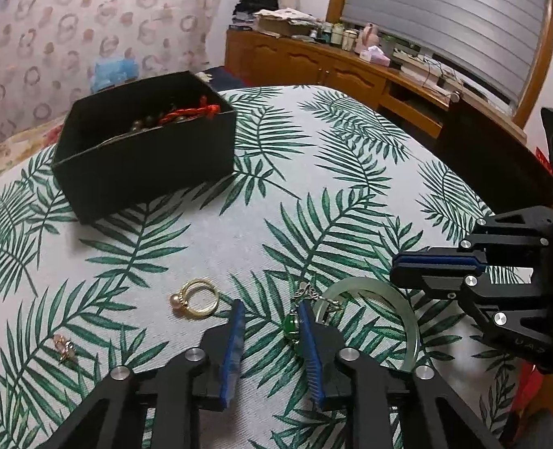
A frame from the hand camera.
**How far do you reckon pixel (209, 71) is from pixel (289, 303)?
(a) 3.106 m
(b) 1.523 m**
(b)

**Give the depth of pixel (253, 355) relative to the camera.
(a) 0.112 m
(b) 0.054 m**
(a)

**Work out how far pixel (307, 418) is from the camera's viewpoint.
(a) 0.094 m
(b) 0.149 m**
(a)

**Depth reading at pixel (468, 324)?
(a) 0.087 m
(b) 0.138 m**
(b)

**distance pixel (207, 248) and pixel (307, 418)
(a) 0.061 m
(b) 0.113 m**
(b)

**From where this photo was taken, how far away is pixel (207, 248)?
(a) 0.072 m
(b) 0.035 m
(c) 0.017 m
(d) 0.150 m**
(d)

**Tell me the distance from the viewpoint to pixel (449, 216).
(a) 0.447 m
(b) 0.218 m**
(b)

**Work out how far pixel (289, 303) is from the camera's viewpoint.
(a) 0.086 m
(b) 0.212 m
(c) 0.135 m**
(c)

